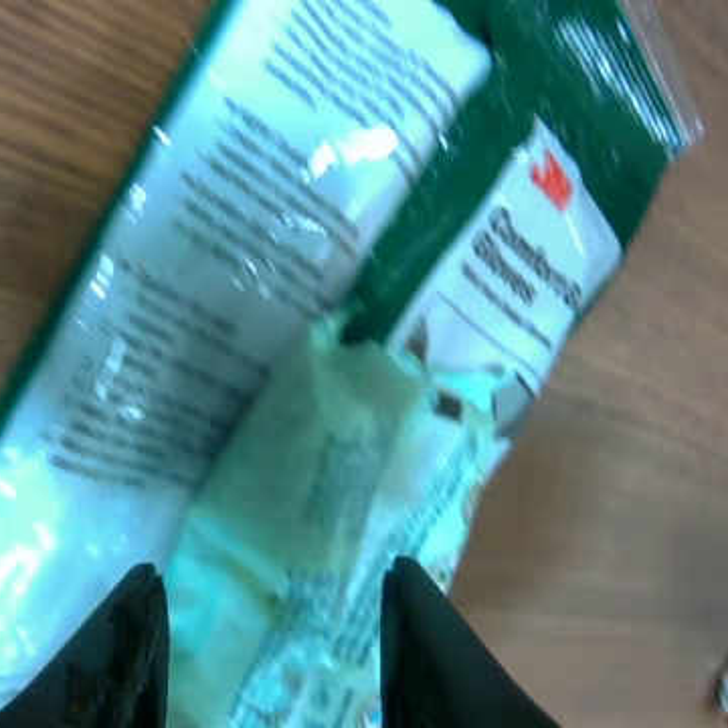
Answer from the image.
[INFO] the green plastic glove packet at <352, 112> approach depth from the gripper tips (centimetres): 6.7
[INFO] sideways move to the green plastic glove packet at <352, 112> (centimetres; positive means right): 1.6
[INFO] the green plastic glove packet at <352, 112> vertical displacement from gripper boresight, wrist camera (centimetres; positive means up): 6.0
